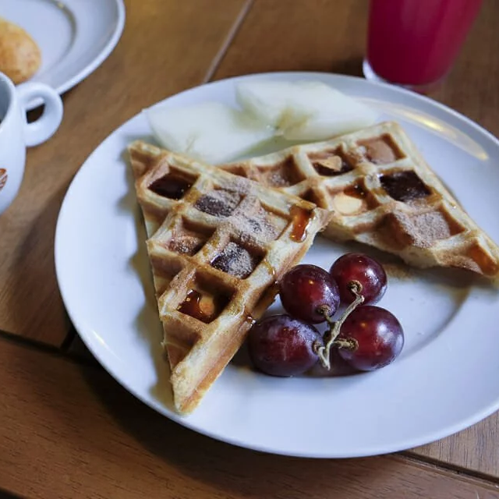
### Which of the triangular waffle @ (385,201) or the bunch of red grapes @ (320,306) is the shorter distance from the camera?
That's the bunch of red grapes.

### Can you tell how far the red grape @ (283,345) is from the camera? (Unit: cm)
Roughly 31.2 cm from the viewpoint.

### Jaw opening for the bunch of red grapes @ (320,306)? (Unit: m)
Roughly 0.057 m.

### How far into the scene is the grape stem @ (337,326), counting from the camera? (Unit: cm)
The camera is 30.8 cm from the grape stem @ (337,326).

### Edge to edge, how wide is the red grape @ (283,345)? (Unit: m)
Maybe 0.022 m.

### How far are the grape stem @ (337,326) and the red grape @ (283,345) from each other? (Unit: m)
Looks like 0.021 m.

